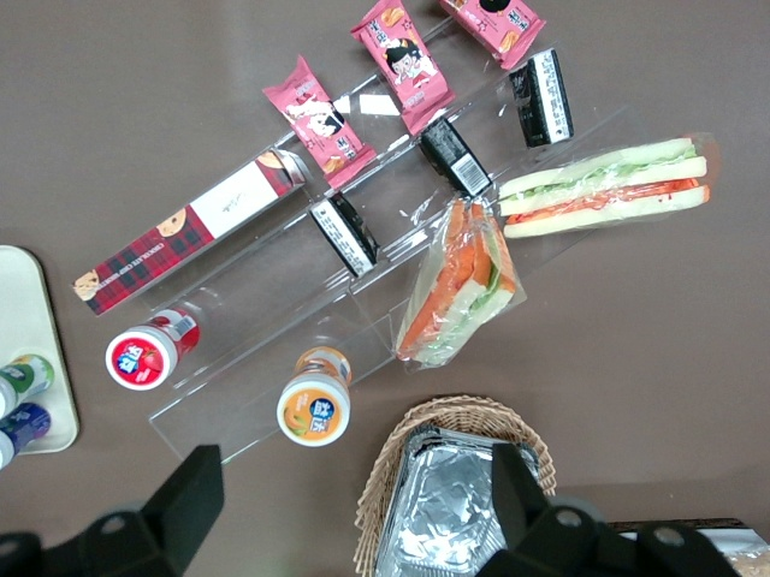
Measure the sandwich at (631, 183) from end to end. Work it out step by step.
Physical size ≈ 15.0 cm
Edge pixels: (501, 209), (708, 168)
Size in pixels = √((708 - 501)² + (209 - 168)²) = 211 px
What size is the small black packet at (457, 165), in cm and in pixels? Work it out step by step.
Physical size ≈ 7.4 cm
Edge pixels: (427, 126), (478, 193)
Size in pixels = √((478 - 427)² + (193 - 126)²) = 84 px
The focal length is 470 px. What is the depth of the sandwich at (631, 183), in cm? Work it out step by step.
Distance = focal length × physical size / size in pixels = 470 × 15.0 / 211 = 33.4 cm
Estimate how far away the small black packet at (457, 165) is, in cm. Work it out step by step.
Distance = focal length × physical size / size in pixels = 470 × 7.4 / 84 = 41.4 cm
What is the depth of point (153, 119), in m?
0.524
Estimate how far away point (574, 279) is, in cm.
57.6
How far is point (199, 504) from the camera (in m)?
0.121
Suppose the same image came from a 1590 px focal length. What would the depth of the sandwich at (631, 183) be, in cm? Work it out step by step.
Distance = focal length × physical size / size in pixels = 1590 × 15.0 / 211 = 113.0 cm
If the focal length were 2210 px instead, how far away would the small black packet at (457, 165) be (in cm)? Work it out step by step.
Distance = focal length × physical size / size in pixels = 2210 × 7.4 / 84 = 194.7 cm
